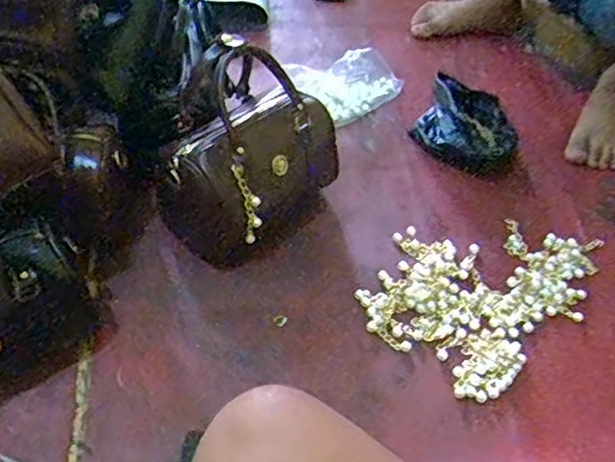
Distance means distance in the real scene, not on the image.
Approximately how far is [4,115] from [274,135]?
1.168ft

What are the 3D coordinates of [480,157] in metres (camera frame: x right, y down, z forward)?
(0.270, -0.115, 1.029)

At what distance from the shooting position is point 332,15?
1329 millimetres

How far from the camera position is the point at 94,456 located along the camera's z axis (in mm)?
643

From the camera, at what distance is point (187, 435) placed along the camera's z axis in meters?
0.665

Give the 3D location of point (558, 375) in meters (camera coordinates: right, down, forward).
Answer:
(0.301, 0.173, 0.795)

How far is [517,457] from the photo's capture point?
2.354ft

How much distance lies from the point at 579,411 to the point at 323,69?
730 mm

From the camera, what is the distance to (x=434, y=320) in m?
0.816

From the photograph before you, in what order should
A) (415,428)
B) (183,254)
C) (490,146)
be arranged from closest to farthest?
(415,428), (183,254), (490,146)

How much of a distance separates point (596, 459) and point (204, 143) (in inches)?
22.11

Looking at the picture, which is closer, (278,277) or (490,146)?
(278,277)

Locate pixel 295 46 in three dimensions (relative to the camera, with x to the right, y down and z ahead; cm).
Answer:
(-2.3, -35.6, 125.6)

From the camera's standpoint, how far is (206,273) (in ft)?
2.621

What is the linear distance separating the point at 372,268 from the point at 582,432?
0.308 m

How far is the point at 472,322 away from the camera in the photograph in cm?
82.1

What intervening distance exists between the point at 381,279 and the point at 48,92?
18.17 inches

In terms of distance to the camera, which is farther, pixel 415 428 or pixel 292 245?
pixel 292 245

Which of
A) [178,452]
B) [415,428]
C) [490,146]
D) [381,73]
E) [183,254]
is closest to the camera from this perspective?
[178,452]

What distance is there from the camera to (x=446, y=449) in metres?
0.715

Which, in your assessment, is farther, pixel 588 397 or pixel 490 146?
pixel 490 146

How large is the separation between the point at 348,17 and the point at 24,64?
81.1 centimetres

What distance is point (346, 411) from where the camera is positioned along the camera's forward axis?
736 mm
